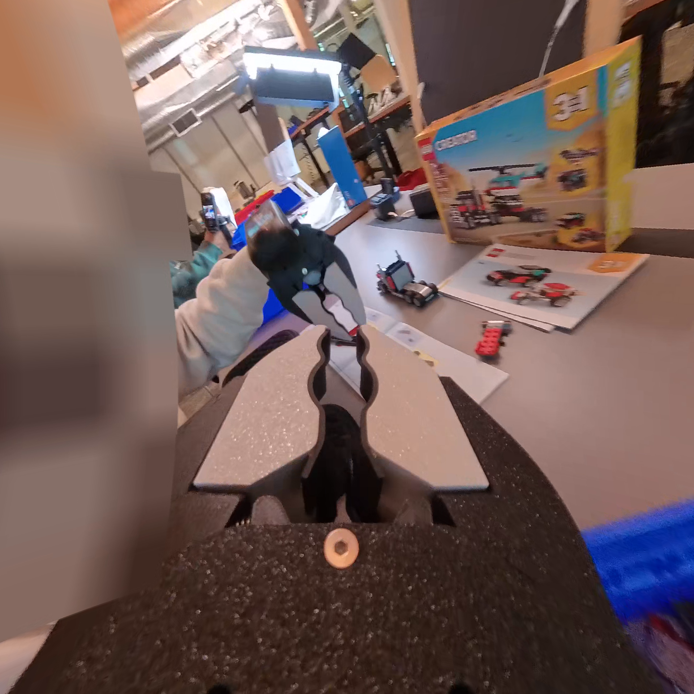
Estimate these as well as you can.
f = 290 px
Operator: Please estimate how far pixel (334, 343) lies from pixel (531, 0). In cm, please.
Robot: About 49.7 cm.
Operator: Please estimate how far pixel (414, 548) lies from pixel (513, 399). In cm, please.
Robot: About 27.5 cm.
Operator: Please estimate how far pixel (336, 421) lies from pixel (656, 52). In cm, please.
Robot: About 217.5 cm.
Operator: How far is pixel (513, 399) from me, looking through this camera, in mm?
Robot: About 281 mm.
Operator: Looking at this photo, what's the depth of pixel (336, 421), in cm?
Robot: About 35.3 cm.
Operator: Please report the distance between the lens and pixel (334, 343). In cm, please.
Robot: About 51.0 cm.
